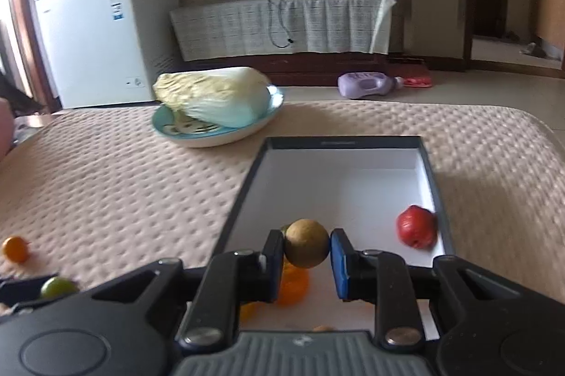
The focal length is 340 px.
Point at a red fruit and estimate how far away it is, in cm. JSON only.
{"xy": [417, 226], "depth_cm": 26.1}
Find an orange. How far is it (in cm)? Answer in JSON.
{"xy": [292, 286], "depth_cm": 22.3}
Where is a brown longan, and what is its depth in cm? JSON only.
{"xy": [307, 249], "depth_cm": 12.4}
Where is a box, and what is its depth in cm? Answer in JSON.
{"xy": [248, 189], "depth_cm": 31.8}
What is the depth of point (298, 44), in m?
1.73
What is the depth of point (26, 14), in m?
1.60
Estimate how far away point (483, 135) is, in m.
0.42
